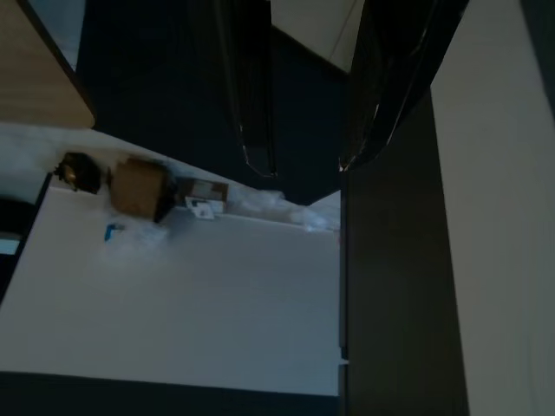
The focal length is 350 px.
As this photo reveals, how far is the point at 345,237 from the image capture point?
3.046 feet

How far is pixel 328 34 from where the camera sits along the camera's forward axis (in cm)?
100.0

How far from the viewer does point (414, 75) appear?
66 mm

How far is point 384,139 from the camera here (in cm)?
8.1

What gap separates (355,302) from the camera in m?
0.810

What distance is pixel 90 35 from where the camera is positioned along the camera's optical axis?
3.373ft

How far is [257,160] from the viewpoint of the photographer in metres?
0.088

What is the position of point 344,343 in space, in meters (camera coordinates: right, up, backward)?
(0.156, -0.315, -0.832)

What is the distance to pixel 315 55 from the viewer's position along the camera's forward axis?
3.481 ft

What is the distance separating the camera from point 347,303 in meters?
0.855

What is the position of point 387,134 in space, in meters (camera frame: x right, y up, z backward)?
(0.025, 0.018, -0.080)
